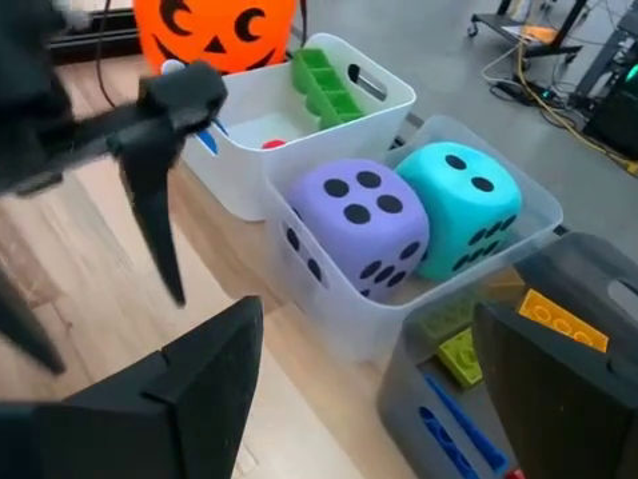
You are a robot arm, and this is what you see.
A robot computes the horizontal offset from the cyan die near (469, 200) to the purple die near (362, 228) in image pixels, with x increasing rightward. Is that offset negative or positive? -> negative
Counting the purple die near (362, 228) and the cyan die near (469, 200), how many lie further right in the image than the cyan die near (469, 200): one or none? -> none
